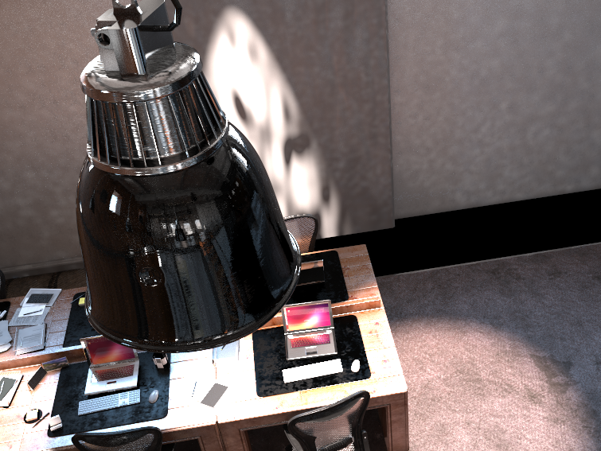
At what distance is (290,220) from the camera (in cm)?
632

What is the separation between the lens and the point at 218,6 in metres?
5.99

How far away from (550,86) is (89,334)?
5.02 meters

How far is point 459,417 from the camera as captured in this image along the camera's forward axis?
564 cm

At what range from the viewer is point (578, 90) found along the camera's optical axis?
717 cm

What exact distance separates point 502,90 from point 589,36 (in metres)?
0.97

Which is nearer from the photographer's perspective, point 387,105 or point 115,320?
point 115,320

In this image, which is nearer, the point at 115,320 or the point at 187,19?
the point at 115,320

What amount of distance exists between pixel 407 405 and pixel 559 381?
1.56m

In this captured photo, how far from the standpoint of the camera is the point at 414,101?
706 cm

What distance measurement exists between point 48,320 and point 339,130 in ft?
10.2

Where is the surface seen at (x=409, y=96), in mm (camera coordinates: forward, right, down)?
(7023, 1091, -1289)

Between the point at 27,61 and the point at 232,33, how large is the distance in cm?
188

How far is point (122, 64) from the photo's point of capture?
3.76 ft

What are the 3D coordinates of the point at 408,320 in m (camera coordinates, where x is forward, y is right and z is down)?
(6.58, 1.02, 0.90)

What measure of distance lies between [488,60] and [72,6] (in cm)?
387

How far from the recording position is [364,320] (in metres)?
5.61

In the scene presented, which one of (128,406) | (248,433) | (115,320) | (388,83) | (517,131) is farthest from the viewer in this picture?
(517,131)

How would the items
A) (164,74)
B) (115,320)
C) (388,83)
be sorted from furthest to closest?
(388,83) → (115,320) → (164,74)

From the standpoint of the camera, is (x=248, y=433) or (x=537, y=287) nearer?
(x=248, y=433)

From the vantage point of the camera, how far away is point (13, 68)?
6.48 meters

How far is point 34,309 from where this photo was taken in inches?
243

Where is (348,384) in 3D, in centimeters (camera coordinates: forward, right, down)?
(511, 35, 116)
